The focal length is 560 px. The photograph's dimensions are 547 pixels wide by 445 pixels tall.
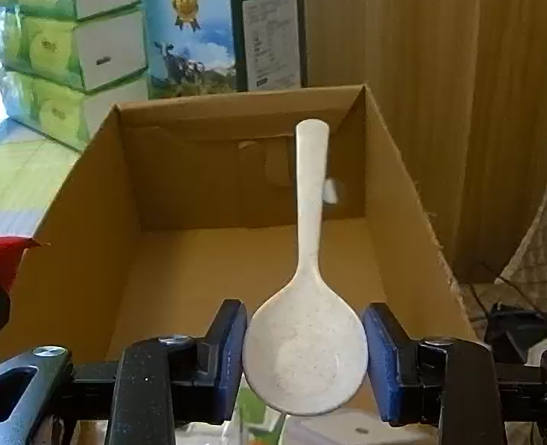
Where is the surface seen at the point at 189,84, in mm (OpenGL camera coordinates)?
(-102, 165, -675)

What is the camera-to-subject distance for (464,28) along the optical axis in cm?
78.4

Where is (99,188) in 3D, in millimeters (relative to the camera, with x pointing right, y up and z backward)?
(-132, 24, -419)

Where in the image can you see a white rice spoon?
[306,337]

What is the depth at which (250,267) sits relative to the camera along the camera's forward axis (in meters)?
0.48

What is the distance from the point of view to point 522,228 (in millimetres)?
999

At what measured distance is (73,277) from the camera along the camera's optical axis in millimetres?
356

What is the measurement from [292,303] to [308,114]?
34.2cm

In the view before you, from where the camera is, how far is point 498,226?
39.04 inches

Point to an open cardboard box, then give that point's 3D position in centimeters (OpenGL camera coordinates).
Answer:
[62,231], at (-13.3, -0.7, -34.6)

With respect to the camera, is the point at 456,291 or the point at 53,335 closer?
the point at 456,291

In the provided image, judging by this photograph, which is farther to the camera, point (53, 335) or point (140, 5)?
point (140, 5)

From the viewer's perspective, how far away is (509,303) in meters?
0.86

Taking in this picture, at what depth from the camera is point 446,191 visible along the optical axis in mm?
940

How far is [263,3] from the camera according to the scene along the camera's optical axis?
0.61 m

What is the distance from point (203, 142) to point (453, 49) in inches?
19.67

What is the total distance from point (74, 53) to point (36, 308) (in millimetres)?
382

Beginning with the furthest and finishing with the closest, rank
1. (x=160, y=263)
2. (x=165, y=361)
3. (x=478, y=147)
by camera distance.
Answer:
1. (x=478, y=147)
2. (x=160, y=263)
3. (x=165, y=361)

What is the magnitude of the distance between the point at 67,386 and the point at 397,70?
801 mm
